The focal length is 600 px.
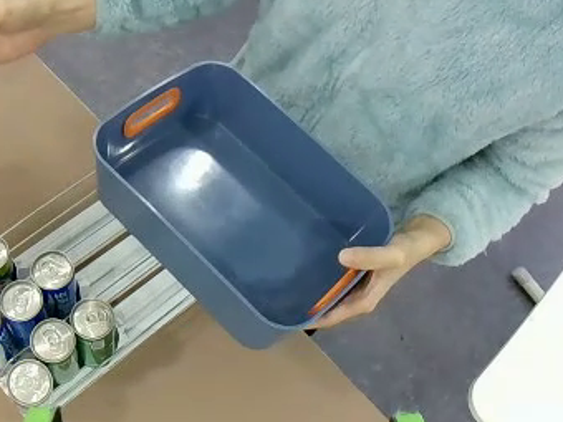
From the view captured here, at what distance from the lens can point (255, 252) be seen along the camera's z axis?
0.65 meters

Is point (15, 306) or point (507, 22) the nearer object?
point (507, 22)

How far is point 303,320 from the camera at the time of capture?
612mm

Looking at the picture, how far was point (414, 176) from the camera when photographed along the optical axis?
74.1 centimetres

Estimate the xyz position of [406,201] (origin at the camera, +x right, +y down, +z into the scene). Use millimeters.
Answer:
(166, -14, 781)

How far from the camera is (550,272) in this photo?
2194 millimetres

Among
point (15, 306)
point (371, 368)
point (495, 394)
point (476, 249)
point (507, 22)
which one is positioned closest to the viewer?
point (507, 22)

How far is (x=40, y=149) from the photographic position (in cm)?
89.3

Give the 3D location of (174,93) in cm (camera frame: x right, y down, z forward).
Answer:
(-11.6, -13.1, 64.3)

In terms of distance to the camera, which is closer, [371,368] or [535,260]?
[371,368]

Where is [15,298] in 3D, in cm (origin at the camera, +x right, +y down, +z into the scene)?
(-30.3, 9.8, 62.9)

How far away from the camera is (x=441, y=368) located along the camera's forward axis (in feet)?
6.16

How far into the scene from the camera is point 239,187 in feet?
2.23

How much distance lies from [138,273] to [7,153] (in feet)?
0.98

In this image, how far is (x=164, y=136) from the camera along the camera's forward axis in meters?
0.67

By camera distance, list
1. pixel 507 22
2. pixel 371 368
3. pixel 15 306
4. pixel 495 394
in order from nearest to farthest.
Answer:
pixel 507 22
pixel 15 306
pixel 495 394
pixel 371 368

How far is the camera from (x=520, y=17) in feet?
1.80

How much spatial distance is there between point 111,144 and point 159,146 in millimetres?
71

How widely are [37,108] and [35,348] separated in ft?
1.57

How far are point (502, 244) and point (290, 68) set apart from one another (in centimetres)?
170.5

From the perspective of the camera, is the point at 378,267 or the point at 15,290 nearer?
the point at 378,267

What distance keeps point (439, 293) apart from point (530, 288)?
1.243 feet

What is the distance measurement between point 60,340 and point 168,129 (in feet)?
0.88
